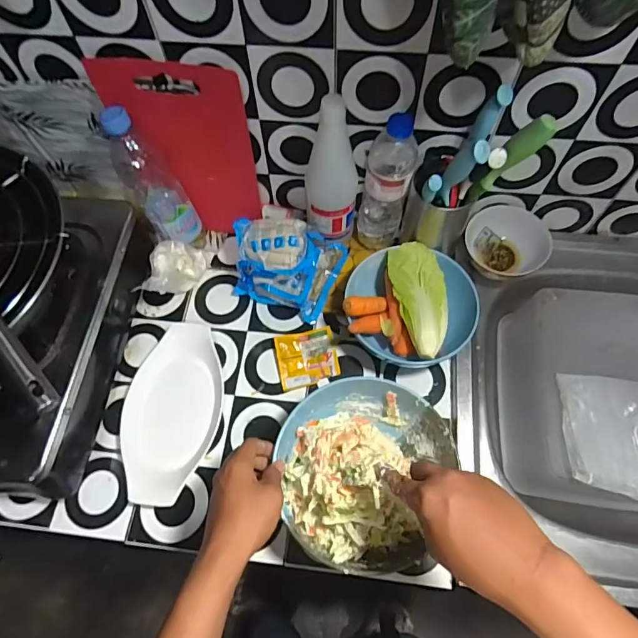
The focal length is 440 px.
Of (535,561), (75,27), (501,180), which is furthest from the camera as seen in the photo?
(501,180)

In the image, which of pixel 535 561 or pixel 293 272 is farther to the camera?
pixel 293 272

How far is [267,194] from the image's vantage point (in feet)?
2.361

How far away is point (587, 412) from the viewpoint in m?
0.549

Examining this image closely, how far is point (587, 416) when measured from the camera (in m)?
0.548

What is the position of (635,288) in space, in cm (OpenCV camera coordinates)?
(48.7, -4.8, 68.1)

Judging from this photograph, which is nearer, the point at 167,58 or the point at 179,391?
the point at 167,58

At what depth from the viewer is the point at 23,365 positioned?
39.4cm

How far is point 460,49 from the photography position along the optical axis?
1.093ft

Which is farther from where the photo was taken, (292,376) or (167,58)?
(292,376)

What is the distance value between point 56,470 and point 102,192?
18.48 inches

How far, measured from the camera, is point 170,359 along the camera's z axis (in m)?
0.628

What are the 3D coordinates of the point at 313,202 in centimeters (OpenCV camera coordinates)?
(-0.7, -16.4, 62.1)

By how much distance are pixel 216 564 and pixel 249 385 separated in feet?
0.942

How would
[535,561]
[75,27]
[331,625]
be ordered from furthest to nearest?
1. [331,625]
2. [75,27]
3. [535,561]

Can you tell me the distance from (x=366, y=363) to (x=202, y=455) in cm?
25.5

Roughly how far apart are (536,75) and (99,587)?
1.540m

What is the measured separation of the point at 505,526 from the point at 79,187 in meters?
0.805

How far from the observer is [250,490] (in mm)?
417

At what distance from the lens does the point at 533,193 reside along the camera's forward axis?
2.148 feet

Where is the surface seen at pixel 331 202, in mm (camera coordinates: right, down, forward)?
(18, -161, 611)

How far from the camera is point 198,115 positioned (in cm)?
56.6

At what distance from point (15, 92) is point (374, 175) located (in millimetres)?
475
